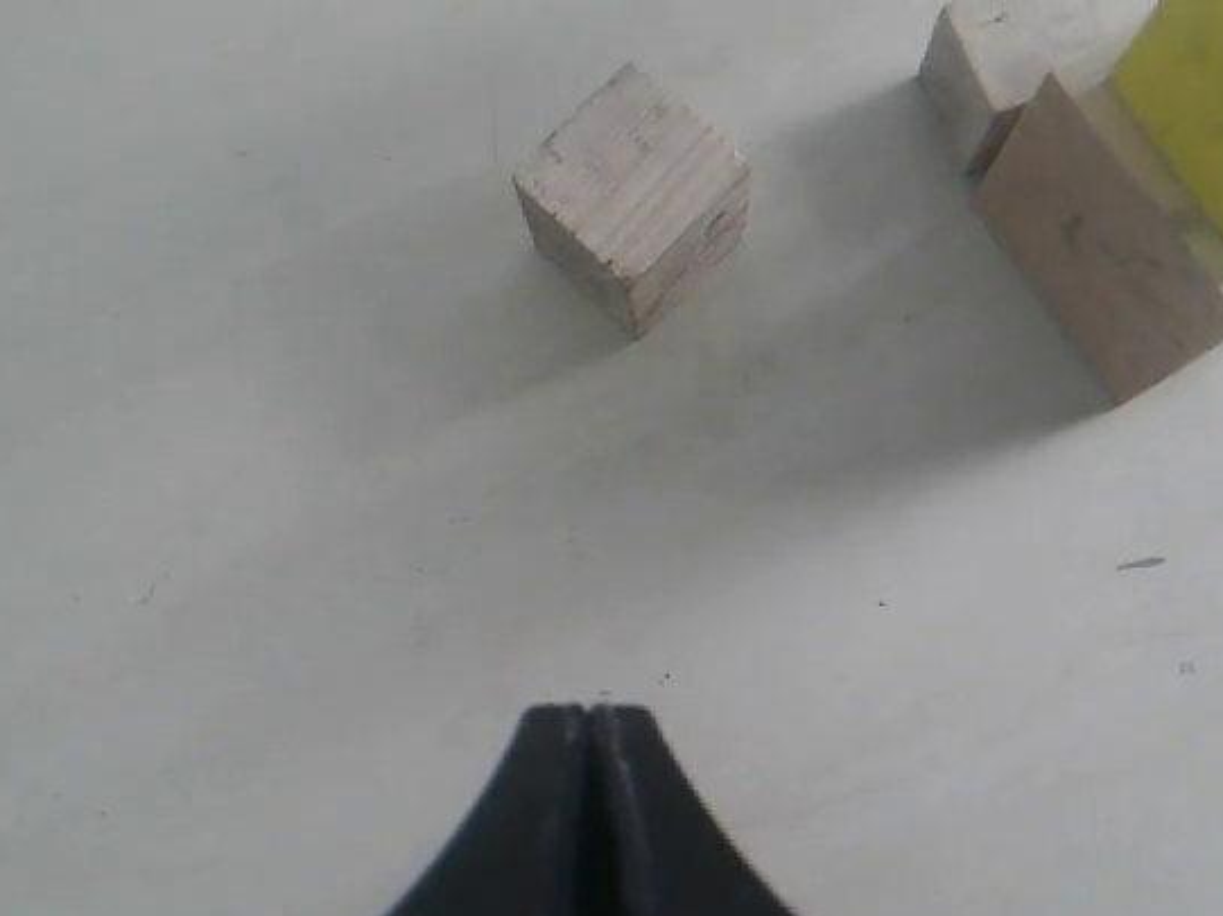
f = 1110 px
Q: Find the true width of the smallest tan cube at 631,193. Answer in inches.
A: 2.4 in
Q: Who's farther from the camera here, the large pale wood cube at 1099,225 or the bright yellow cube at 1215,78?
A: the large pale wood cube
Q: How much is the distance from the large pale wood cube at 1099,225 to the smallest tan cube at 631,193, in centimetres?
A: 12.6 cm
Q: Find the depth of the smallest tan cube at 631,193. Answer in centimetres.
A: 31.8 cm
